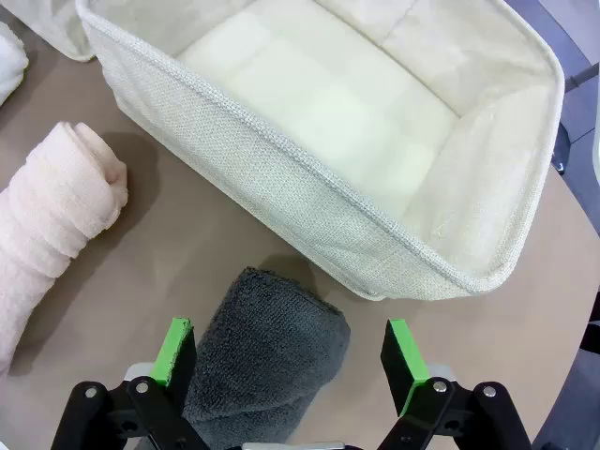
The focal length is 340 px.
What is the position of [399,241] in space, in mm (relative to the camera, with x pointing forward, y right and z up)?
(139, 42, -4)

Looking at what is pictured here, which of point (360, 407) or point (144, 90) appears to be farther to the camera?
point (360, 407)

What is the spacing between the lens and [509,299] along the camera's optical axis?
28.6 cm

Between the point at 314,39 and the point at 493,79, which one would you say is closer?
the point at 493,79

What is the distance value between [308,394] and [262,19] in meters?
0.303

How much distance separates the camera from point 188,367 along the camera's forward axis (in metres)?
0.115

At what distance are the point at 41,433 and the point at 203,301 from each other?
199 millimetres

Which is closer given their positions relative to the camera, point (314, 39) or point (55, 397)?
point (55, 397)

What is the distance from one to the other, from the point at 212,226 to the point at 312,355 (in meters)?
0.120

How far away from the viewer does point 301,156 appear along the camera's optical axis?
0.130 meters

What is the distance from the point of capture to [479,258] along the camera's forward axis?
6.33 inches

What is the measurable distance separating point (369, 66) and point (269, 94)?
0.329ft

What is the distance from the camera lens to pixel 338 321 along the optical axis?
189mm

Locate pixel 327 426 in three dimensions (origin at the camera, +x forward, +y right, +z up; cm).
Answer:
(23.9, 2.1, -15.4)

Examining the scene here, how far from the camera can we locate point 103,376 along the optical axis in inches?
8.27

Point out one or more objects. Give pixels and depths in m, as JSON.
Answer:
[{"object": "pink towel", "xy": [52, 217], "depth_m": 0.161}]

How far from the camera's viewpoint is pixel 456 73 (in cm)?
27.0

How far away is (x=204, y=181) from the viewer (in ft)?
0.793
